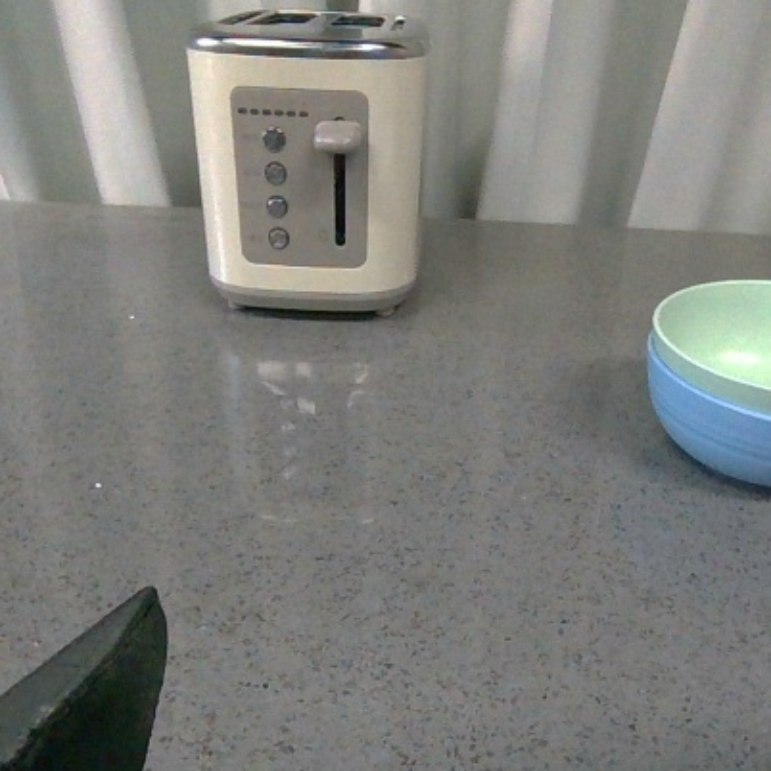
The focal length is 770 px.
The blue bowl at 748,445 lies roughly 0.30 m from the fingertips.
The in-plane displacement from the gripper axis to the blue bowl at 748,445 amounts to 0.15 m right and 0.10 m down.
